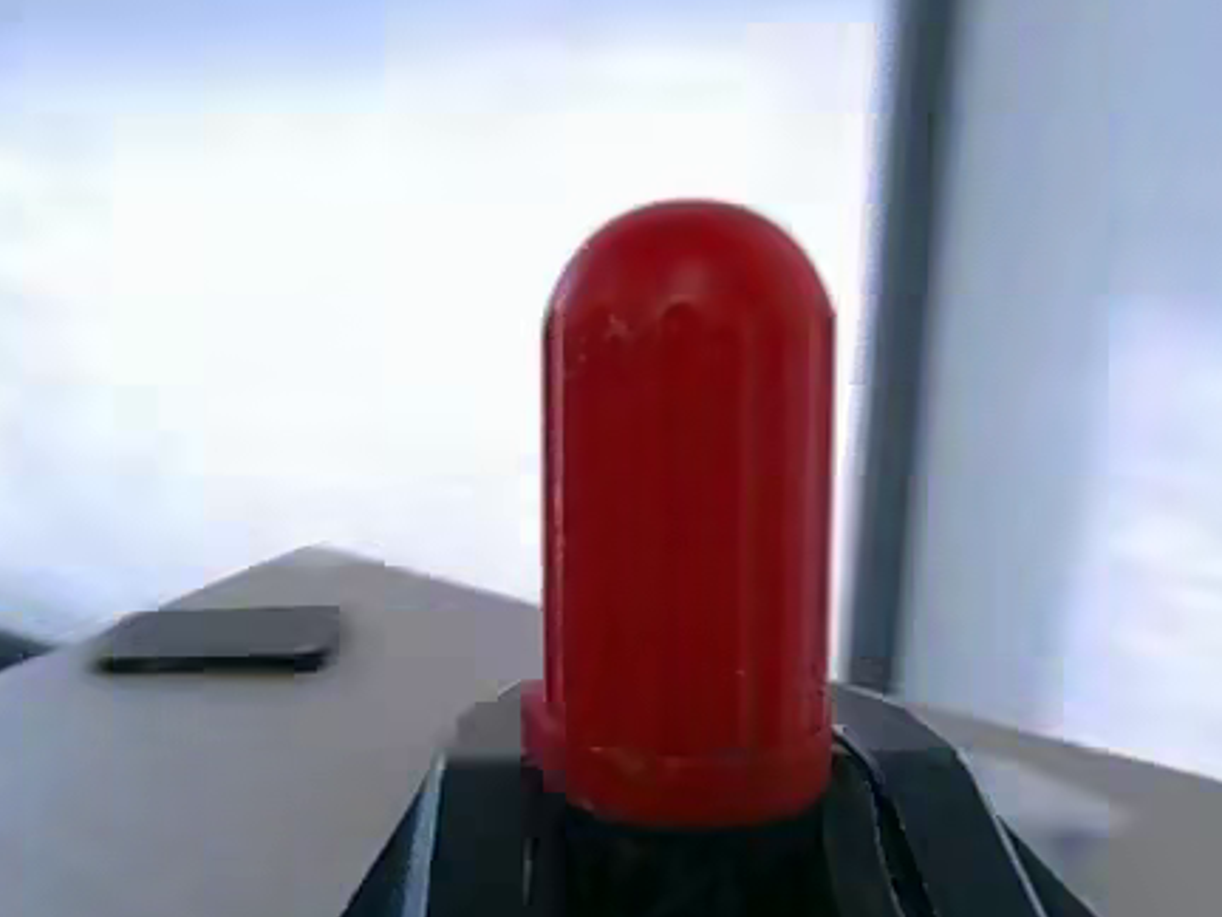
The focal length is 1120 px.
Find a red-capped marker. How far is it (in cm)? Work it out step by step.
Position in the image: (685, 541)
Edges: (687, 822), (691, 199)
Size in pixels = √((691 − 687)² + (822 − 199)²) = 623 px
Real size ≈ 3.7 cm
Depth = focal length × real size ÷ size in pixels = 1120 × 3.7 ÷ 623 = 6.7 cm
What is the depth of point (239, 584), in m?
0.868
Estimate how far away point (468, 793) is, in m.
0.071
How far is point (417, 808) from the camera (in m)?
0.071
